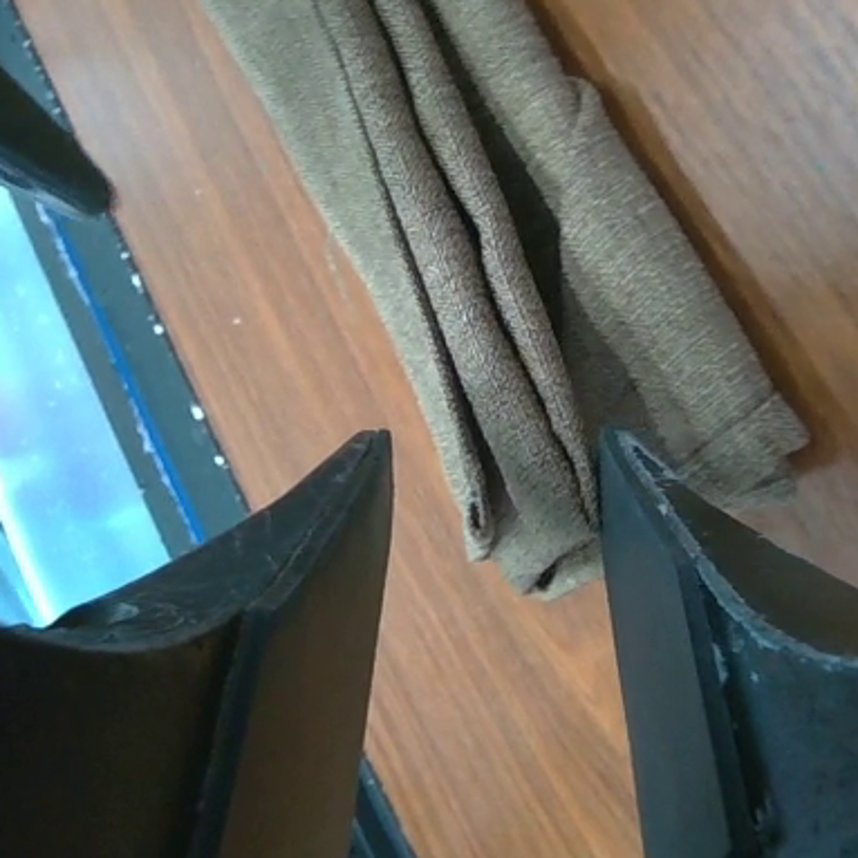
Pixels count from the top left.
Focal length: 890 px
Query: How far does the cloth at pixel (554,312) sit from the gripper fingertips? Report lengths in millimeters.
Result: 40 mm.
